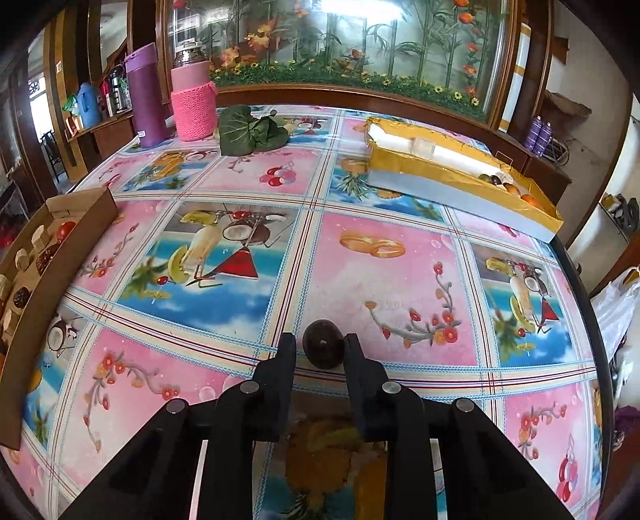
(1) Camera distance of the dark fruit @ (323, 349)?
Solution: 0.124 meters
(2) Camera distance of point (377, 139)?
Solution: 0.342 meters
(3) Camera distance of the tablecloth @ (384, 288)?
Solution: 0.168 meters
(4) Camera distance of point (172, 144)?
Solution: 0.348 meters
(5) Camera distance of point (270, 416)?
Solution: 0.068 meters
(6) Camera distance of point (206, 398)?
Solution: 0.113 meters
